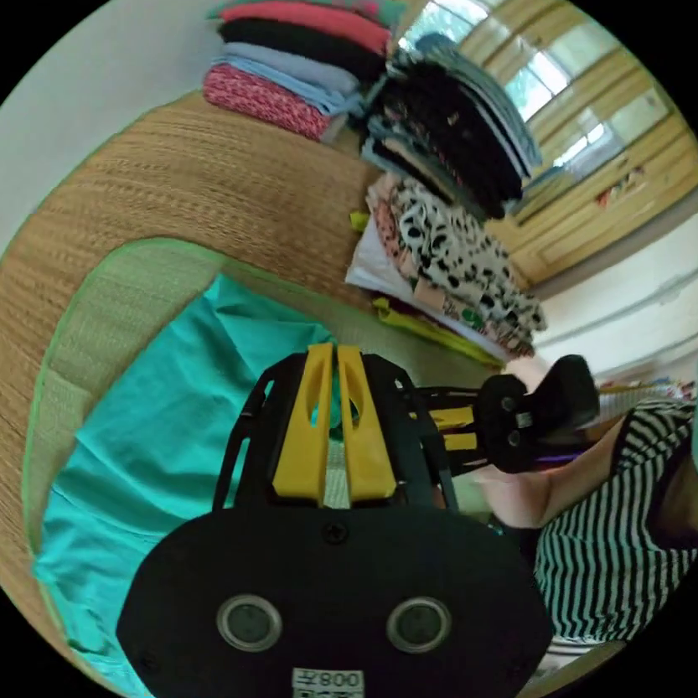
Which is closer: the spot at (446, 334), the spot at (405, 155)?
The spot at (446, 334).
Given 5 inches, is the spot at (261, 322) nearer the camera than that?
Nope.
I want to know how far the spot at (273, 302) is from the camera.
10.5 inches.
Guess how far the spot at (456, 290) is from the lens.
12.2 inches.
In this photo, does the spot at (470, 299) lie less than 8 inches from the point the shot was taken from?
Nope.
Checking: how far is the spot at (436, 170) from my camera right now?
18.4 inches.
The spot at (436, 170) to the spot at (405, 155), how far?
3.3 inches.
